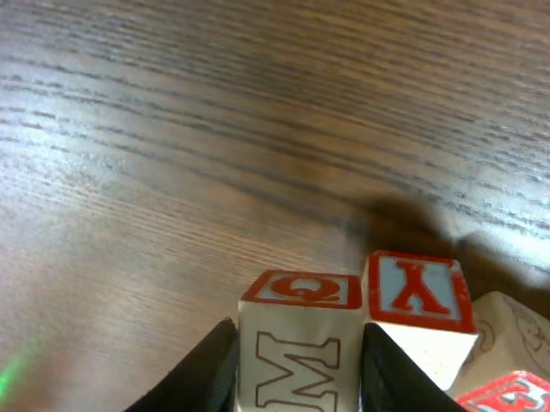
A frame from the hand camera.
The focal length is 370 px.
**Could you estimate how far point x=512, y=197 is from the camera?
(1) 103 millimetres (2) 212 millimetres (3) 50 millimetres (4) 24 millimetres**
1

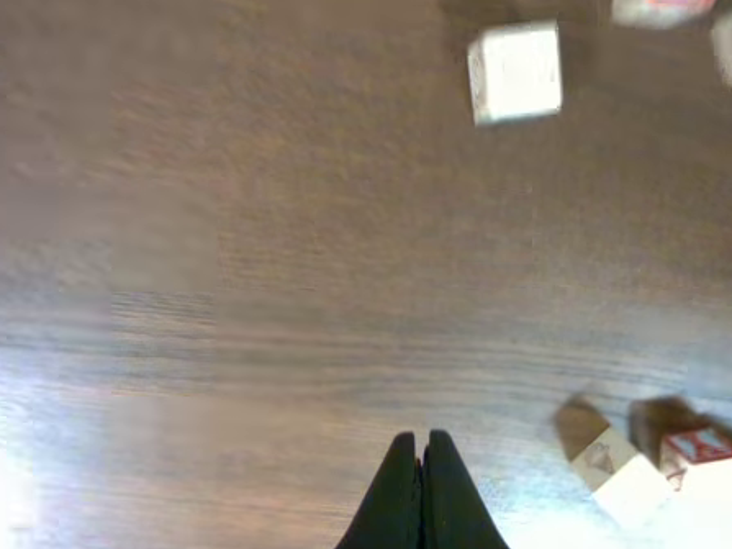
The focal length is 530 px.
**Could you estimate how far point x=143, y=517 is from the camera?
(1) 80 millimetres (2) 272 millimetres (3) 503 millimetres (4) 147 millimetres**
2

